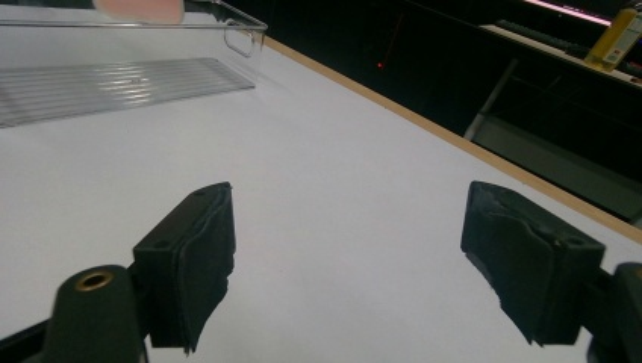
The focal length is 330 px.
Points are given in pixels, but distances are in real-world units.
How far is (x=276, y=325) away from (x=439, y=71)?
1.691 meters

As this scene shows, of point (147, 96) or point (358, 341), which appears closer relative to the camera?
point (358, 341)

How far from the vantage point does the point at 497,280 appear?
8.4cm

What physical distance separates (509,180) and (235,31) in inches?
13.90

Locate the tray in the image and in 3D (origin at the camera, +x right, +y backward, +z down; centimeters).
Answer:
[114,83], at (-19.9, -31.7, -9.6)

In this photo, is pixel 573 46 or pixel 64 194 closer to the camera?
pixel 64 194

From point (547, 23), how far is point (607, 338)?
1.663 m

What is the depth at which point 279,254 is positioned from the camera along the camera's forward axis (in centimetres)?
21.0

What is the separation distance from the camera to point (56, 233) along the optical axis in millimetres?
179

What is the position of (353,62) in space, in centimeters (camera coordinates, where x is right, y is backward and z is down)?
(16.2, -156.0, -57.1)

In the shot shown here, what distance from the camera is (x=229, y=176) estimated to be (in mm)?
257

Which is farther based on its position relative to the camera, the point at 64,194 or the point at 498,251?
the point at 64,194

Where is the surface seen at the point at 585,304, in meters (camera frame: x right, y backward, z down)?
(0.054, -0.066, 0.025)

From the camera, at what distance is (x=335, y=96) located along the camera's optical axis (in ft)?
1.478

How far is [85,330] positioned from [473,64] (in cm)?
172.6

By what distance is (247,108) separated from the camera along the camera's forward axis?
0.354 metres

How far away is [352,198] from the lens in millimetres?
276

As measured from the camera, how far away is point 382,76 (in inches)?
72.86
